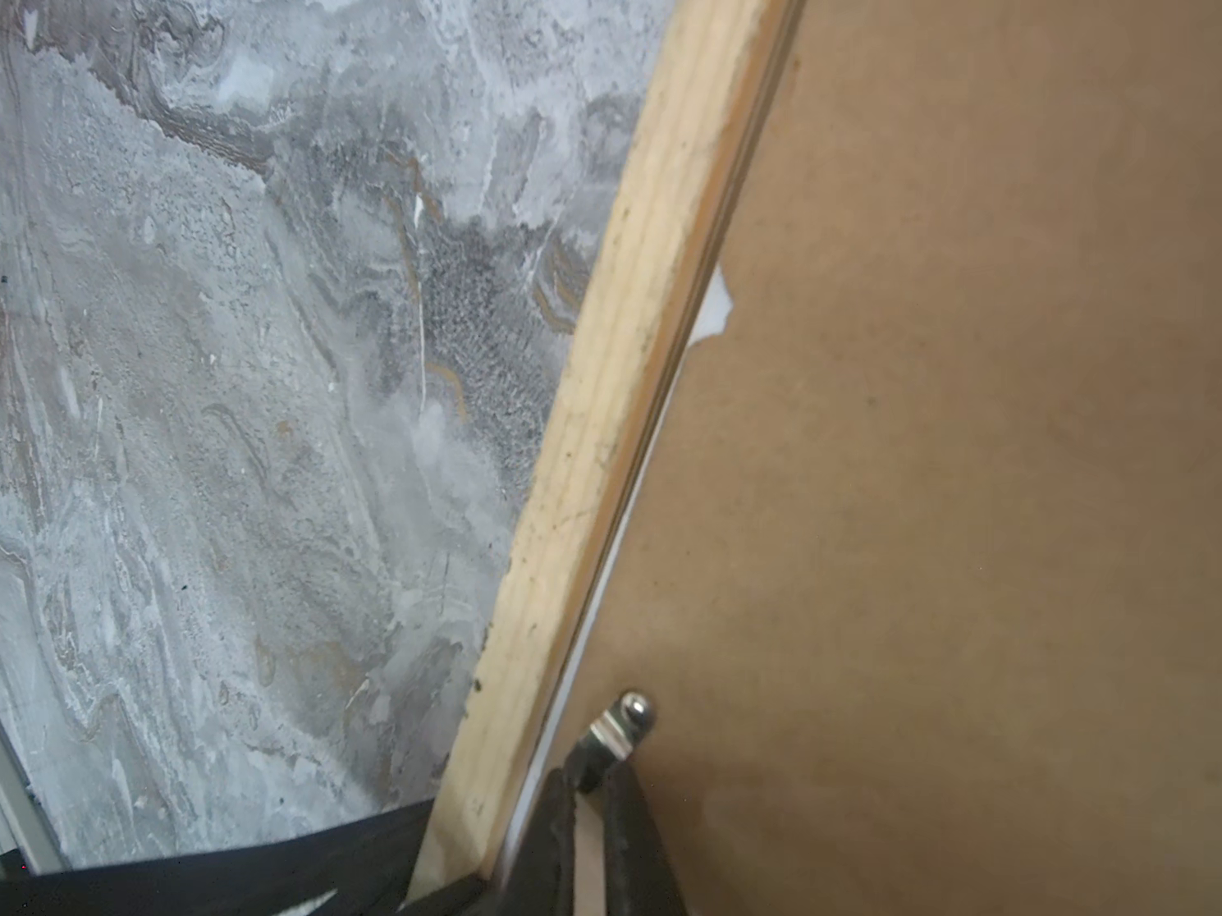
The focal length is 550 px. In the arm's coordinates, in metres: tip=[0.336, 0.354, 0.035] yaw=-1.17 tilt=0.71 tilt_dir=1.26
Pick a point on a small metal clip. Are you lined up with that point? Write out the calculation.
Small metal clip: pixel (618, 726)
Going straight down, the gripper lands at: (602, 780)
Error right in the picture ~ 0.000 m
Error up in the picture ~ 0.009 m
Picture right, in the arm's axes = (cos(yaw), sin(yaw)) = (cos(-1.17), sin(-1.17)) = (0.390, -0.921)
Picture up, in the arm's axes = (-sin(yaw), cos(yaw)) = (0.921, 0.390)
Move = error right * picture right + error up * picture up = 0.000 * (0.390, -0.921) + 0.009 * (0.921, 0.390) = (0.008, 0.004) m
Goal = tip + move = (0.336, 0.354) + (0.008, 0.004) = (0.344, 0.358) m
Distance to move = sqrt(0.008**2 + 0.004**2) = 0.009 m
Lined up (within 0.02 m)? 0.009 < 0.02, so yes
